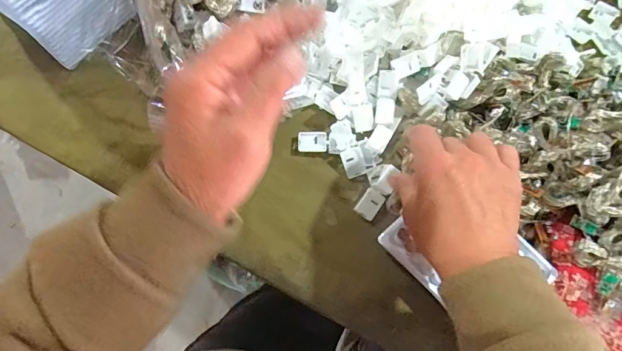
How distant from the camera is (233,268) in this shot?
2.703 feet

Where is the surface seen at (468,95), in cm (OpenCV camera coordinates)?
(15.1, -7.7, 38.9)

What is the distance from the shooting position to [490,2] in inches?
15.25

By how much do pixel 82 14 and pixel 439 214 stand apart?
13.90 inches

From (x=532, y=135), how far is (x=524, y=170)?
0.03 meters

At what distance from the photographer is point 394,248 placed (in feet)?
1.17

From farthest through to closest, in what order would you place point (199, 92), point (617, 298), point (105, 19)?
point (105, 19), point (617, 298), point (199, 92)

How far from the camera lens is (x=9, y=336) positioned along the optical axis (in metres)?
0.22

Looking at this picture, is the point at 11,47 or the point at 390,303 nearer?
the point at 390,303

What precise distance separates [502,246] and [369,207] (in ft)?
0.42

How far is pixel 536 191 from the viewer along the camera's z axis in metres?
0.36

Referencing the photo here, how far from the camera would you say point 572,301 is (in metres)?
0.35

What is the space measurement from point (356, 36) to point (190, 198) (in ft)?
0.86

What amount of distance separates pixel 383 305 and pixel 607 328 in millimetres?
193

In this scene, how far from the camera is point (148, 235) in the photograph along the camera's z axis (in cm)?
22.0

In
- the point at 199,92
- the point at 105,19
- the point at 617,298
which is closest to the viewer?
the point at 199,92

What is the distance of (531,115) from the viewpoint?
0.38 m

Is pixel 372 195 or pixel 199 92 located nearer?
pixel 199 92

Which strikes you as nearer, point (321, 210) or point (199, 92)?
point (199, 92)

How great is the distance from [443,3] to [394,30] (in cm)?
5.2

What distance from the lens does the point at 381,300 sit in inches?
14.21

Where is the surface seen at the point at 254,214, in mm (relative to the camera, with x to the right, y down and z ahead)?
(-52, 36, 369)

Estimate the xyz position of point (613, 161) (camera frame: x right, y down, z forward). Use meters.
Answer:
(0.258, -0.012, 0.345)
